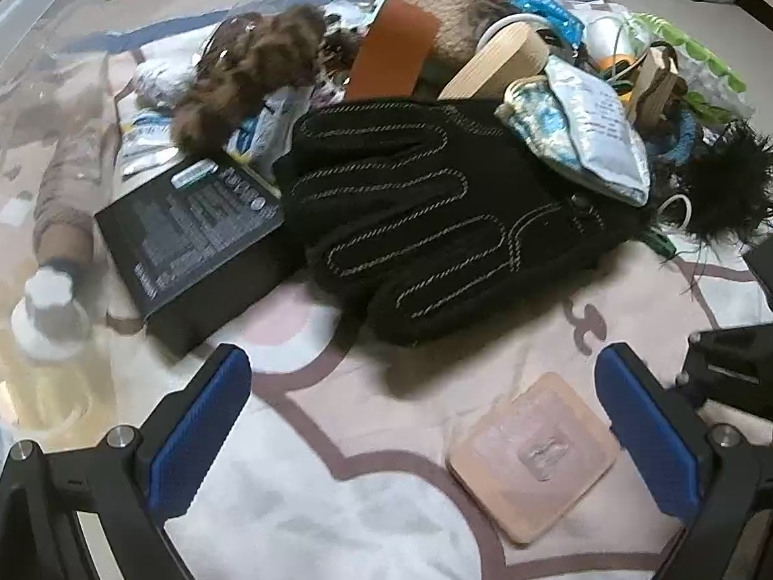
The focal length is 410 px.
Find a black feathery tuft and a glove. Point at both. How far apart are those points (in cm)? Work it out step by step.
Black feathery tuft: pixel (728, 180), depth ≈ 27.1 cm
Glove: pixel (417, 207), depth ≈ 19.3 cm
Difference across the image ≈ 25.7 cm
Depth difference = 27.1 − 19.3 = 7.8 cm
Distance = √(difference across the image² + depth difference²) = √(25.7² + 7.8²) = 26.9 cm
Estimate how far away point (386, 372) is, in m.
0.202
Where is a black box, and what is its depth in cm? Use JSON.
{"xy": [196, 244], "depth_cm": 18.7}
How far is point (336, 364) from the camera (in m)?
0.202
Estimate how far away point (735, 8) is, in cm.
82.1
